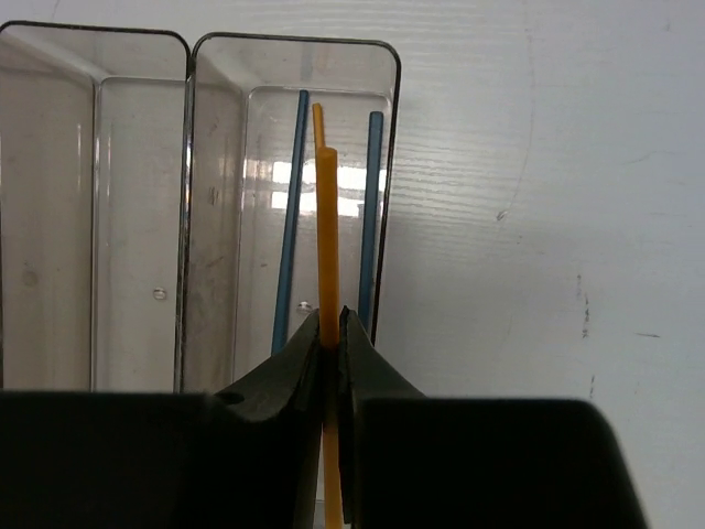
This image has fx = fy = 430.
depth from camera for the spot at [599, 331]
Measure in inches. 8.6 inches
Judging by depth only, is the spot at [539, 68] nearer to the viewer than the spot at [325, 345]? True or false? false
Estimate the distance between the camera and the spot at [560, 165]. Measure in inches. 8.3 inches
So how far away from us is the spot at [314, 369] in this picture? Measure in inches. 3.7 inches
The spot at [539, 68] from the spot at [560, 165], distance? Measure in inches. 1.9 inches
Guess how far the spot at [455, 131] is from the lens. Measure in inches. 8.4 inches
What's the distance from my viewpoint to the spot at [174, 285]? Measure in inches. 9.2 inches
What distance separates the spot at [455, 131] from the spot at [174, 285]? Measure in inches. 6.6 inches
